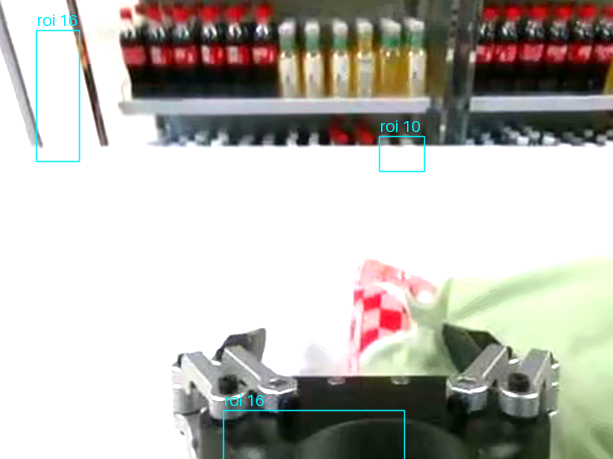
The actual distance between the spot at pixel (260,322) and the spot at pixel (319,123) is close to 48 inches.
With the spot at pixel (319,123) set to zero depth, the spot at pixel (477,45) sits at -10 inches.
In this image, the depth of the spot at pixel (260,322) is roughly 11 inches.
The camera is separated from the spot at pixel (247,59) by 48 inches.
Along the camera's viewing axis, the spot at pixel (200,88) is 50 inches out.
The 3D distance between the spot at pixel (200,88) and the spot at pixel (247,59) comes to 6 inches.
